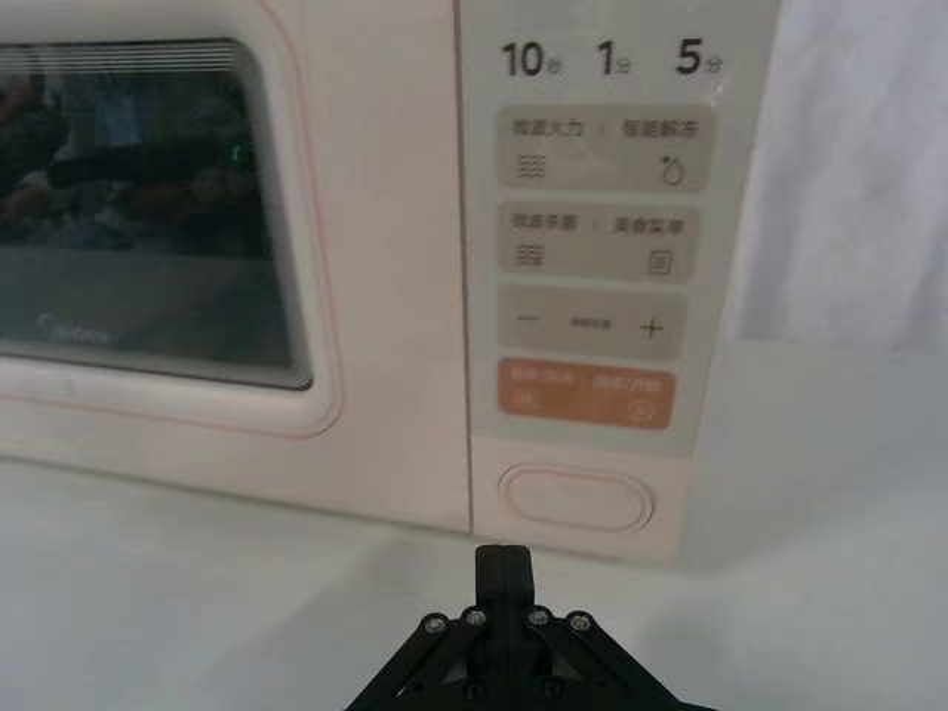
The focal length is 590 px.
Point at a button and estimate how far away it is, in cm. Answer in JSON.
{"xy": [611, 325], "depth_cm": 18.4}
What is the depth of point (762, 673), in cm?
20.3
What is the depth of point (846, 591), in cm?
23.2
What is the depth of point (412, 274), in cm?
19.2
